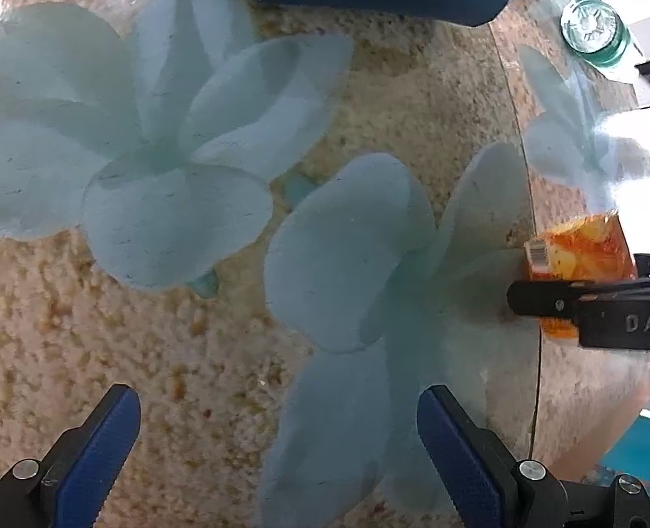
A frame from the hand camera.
Find the table. Give the pixel, then the depth in centimeters.
Answer:
<41, 320>, 11.4 cm
